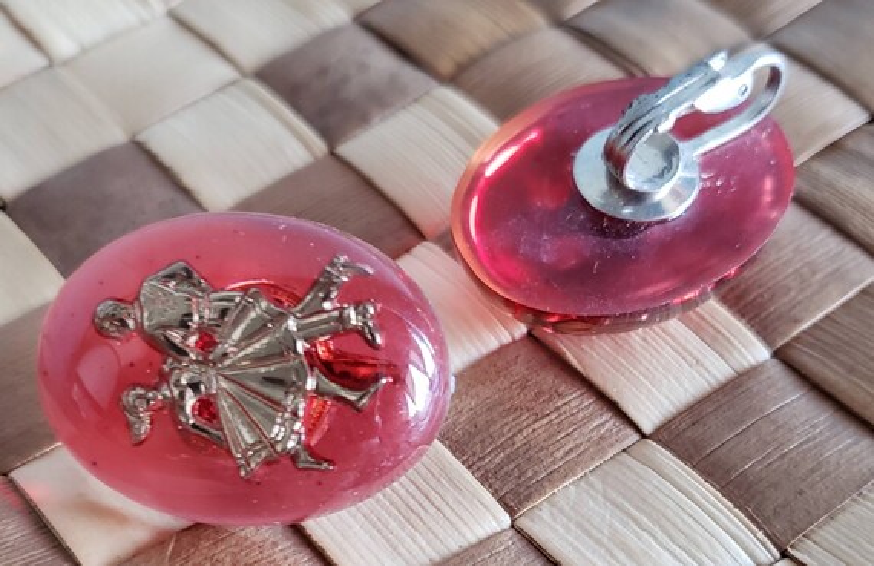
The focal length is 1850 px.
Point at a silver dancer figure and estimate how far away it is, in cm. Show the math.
Pixel: (238, 361)
Edge pixels: (97, 330), (385, 376)
Size in the image = √((385 − 97)² + (376 − 330)²) = 292 px
Real size ≈ 1.6 cm
Depth = focal length × real size ÷ size in the image = 1850 × 1.6 ÷ 292 = 10.1 cm
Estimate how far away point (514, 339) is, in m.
0.112
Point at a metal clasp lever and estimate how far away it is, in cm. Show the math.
Pixel: (667, 160)
Edge pixels: (589, 203), (778, 52)
Size in the image = √((778 − 589)² + (203 − 52)²) = 242 px
Real size ≈ 1.5 cm
Depth = focal length × real size ÷ size in the image = 1850 × 1.5 ÷ 242 = 11.5 cm
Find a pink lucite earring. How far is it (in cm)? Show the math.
Pixel: (244, 367)
Edge pixels: (39, 358), (450, 379)
Size in the image = √((450 − 39)² + (379 − 358)²) = 412 px
Real size ≈ 2.2 cm
Depth = focal length × real size ÷ size in the image = 1850 × 2.2 ÷ 412 = 9.9 cm
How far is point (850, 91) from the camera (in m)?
0.124
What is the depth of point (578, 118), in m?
0.118
